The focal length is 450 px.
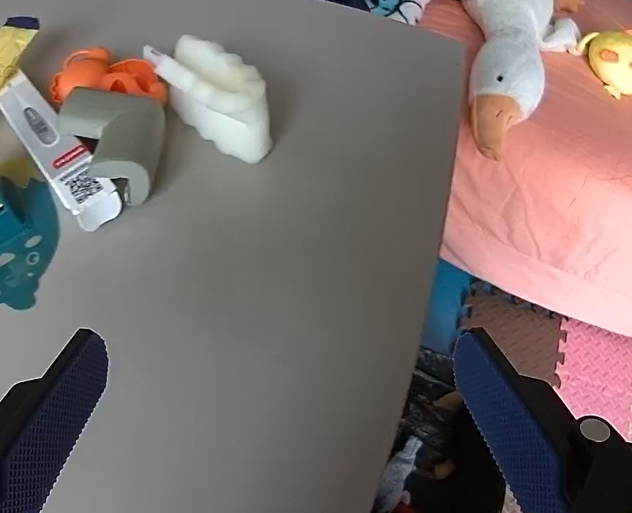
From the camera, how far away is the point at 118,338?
193mm

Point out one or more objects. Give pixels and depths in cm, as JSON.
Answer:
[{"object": "desk", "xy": [207, 268], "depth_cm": 21.8}]

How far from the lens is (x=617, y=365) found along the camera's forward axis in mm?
1027

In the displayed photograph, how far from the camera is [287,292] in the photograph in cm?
21.8

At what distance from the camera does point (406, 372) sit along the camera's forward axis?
0.205 meters

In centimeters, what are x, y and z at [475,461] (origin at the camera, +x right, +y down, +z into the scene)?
(30.6, 39.2, 75.9)

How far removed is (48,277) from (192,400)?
0.098 metres

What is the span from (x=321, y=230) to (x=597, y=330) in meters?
1.171

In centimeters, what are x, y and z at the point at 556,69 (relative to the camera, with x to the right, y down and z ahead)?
(55.6, -41.1, 85.8)

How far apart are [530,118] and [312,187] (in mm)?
673

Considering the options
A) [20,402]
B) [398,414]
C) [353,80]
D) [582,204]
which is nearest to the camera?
[20,402]

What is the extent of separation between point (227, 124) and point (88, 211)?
87mm

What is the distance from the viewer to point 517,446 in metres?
0.080

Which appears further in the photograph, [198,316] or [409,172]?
[409,172]

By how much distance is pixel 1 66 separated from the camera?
0.219 metres

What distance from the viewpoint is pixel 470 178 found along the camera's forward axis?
81.5 cm

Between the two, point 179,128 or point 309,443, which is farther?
point 179,128

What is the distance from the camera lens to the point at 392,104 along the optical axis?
296mm
